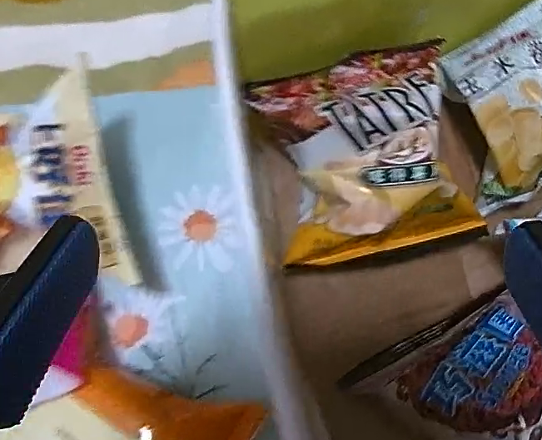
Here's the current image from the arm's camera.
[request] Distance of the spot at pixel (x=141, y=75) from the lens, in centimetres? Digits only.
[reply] 52.5
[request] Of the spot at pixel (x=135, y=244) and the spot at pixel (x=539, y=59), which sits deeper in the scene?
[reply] spot at pixel (x=135, y=244)
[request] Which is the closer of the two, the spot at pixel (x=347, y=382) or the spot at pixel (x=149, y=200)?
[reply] spot at pixel (x=347, y=382)
